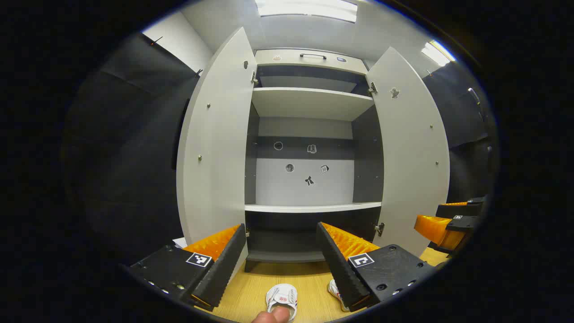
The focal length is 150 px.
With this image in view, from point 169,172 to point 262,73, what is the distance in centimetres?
80.6

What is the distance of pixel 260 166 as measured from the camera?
625 mm

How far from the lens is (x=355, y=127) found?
622 mm

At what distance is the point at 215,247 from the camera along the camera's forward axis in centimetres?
9.0

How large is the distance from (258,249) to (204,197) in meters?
0.36

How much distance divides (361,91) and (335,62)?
7.77 inches

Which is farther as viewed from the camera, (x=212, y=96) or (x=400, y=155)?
(x=400, y=155)

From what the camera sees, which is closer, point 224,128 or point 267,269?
point 224,128

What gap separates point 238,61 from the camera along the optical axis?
0.28 m

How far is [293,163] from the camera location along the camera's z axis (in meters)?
0.63

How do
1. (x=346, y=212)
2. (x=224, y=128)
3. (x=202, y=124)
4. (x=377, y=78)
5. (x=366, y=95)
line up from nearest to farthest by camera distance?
(x=202, y=124) < (x=224, y=128) < (x=377, y=78) < (x=366, y=95) < (x=346, y=212)

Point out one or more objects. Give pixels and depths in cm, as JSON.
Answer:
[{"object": "white shoe cabinet", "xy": [309, 207], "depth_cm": 40.9}]

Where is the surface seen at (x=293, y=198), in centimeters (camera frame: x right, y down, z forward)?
(3.1, 17.9, 61.9)

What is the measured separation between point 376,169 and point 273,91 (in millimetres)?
493

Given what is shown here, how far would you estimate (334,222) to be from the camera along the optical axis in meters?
0.61

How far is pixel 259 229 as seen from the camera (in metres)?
0.59

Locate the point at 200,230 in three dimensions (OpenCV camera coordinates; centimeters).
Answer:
(-13.0, 11.7, 16.8)

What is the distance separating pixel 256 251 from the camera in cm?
39.6
